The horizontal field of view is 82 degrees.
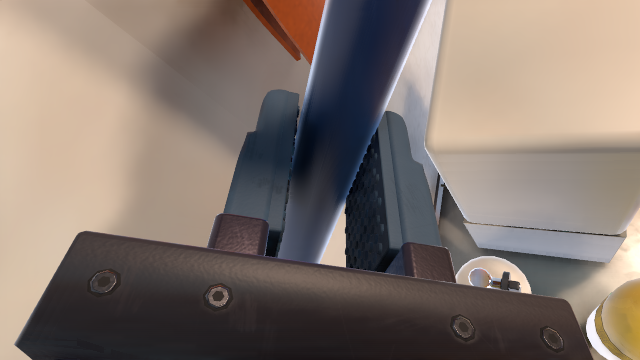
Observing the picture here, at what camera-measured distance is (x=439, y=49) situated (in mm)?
540

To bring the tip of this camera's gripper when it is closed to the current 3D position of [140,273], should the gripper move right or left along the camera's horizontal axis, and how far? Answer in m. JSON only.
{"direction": "left", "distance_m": 0.031}

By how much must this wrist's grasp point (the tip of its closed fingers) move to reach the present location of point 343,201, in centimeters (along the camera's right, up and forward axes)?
(0.7, -2.1, 0.5)

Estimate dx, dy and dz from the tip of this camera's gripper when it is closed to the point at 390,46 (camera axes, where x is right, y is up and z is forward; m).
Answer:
(0.014, 0.018, -0.046)

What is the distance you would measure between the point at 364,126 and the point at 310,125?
0.052 feet

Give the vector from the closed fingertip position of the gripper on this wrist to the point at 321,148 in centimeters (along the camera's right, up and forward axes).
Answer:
(-0.1, -0.4, -2.1)

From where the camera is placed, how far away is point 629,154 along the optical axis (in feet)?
1.271

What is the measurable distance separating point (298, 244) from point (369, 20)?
9.2cm

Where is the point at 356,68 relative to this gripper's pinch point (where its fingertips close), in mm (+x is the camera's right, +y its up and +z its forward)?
(7, 14, -42)

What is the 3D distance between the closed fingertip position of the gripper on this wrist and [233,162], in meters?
0.242

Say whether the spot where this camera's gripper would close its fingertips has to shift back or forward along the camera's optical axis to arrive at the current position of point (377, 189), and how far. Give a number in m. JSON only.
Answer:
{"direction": "back", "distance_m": 0.030}

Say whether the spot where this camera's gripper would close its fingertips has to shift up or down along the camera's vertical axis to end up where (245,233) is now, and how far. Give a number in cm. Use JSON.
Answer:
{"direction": "down", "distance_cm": 2.4}

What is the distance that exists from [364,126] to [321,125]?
0.012 meters

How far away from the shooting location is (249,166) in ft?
0.294

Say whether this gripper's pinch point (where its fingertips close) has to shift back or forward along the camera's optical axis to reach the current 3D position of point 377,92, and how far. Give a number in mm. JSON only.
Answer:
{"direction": "back", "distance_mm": 36}

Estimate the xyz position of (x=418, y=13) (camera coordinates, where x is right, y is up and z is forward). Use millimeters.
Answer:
(22, 37, 82)

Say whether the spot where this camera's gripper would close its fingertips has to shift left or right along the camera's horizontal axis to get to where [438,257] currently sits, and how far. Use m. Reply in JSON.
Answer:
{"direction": "right", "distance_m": 0.024}

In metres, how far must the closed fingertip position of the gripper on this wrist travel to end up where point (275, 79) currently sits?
0.297

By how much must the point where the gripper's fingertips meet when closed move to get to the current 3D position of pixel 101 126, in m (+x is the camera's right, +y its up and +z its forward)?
(-0.151, 0.024, 0.121)

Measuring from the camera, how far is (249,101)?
0.373 m
